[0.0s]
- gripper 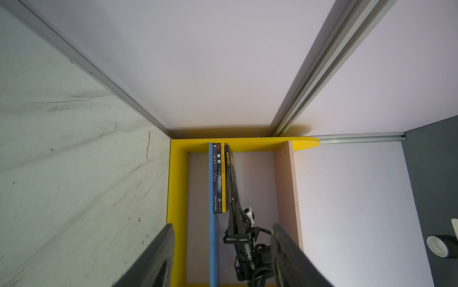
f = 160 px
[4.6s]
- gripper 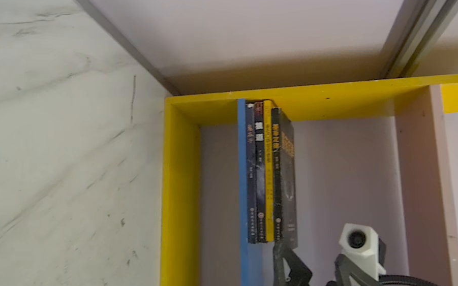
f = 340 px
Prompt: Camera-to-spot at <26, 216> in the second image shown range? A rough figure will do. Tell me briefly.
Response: About 28 centimeters.

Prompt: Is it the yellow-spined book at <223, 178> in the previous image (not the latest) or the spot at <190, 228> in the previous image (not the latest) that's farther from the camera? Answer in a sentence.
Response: The spot at <190, 228> in the previous image (not the latest) is more distant.

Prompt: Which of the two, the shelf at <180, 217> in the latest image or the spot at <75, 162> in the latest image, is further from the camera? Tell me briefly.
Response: The shelf at <180, 217> in the latest image, I'd say.

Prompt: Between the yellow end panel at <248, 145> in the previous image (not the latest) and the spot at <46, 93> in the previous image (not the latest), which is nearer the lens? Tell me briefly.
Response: the spot at <46, 93> in the previous image (not the latest)

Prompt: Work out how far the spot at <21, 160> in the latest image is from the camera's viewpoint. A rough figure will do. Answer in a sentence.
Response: It's about 27 centimeters away.

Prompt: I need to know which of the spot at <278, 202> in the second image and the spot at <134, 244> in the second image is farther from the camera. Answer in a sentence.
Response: The spot at <278, 202> in the second image, it's more distant.

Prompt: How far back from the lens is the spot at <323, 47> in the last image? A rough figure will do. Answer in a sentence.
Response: That's 56 centimeters.

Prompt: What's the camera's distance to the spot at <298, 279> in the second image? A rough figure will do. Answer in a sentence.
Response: It's 41 centimeters away.

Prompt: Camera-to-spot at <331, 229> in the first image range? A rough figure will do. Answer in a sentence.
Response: It's about 65 centimeters away.

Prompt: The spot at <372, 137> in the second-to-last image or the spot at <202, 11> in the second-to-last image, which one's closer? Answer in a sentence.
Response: It looks like the spot at <202, 11> in the second-to-last image is nearer.

